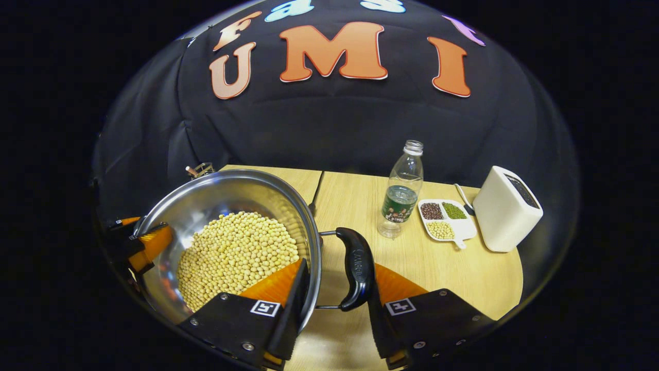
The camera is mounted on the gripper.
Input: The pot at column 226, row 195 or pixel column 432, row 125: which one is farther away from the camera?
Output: pixel column 432, row 125
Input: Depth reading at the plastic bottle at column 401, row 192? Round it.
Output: 25 centimetres
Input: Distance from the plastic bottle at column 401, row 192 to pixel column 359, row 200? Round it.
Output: 20 centimetres
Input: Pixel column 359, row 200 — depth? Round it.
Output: 45 centimetres
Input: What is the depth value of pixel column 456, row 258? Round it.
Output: 24 centimetres
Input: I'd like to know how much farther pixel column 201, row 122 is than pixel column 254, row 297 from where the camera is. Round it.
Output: 45 centimetres
